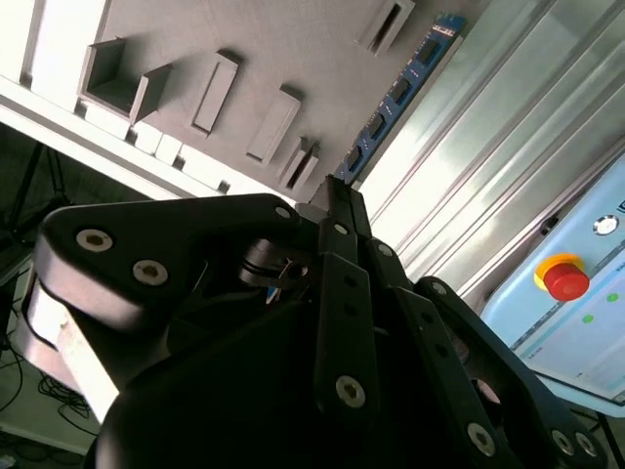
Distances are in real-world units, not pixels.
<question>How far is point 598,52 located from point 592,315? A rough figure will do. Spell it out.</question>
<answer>Twenty-two centimetres</answer>
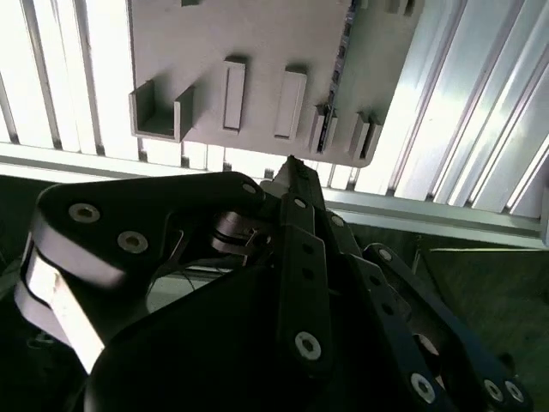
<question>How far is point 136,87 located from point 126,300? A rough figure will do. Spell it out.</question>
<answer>Twenty-five centimetres</answer>
